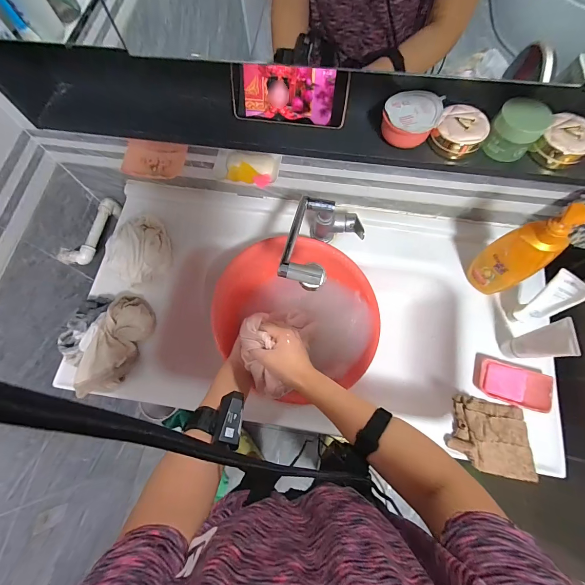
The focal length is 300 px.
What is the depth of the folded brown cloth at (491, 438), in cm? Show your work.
Edge pixels: (444, 437), (533, 459)
True span across the line of sight: about 17.3 cm
Span in pixels = sqrt((533 - 444)^2 + (459 - 437)^2) = 92 px
Distance = focal length * true span / span in pixels = 300 * 17.3 / 92 = 56.4 cm
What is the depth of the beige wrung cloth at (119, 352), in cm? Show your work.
Edge pixels: (139, 296), (82, 398)
True span across the line of sight: about 24.5 cm
Span in pixels = sqrt((139 - 82)^2 + (398 - 296)^2) = 117 px
Distance = focal length * true span / span in pixels = 300 * 24.5 / 117 = 62.8 cm
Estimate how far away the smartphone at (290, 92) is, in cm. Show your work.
Edge pixels: (231, 88), (347, 100)
True span across the line of sight: about 17.0 cm
Span in pixels = sqrt((347 - 231)^2 + (100 - 88)^2) = 117 px
Distance = focal length * true span / span in pixels = 300 * 17.0 / 117 = 43.6 cm
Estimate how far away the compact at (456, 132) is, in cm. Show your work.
Edge pixels: (474, 106), (445, 157)
True span across the line of sight: about 8.4 cm
Span in pixels = sqrt((474 - 445)^2 + (157 - 106)^2) = 59 px
Distance = focal length * true span / span in pixels = 300 * 8.4 / 59 = 42.7 cm
